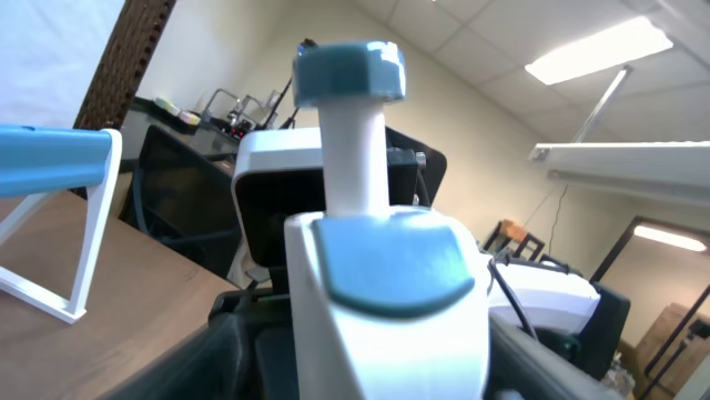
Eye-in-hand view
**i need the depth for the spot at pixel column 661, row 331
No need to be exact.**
2.8 m.

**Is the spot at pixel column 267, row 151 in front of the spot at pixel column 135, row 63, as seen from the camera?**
Yes.

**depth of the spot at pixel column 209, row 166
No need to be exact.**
1.1 m.

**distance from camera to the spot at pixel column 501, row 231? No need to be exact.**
3.1 m.

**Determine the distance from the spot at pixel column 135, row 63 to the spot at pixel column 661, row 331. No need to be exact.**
3.8 m.

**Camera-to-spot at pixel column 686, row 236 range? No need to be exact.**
3.1 m.

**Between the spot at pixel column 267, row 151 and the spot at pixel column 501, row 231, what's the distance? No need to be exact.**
3.3 m.

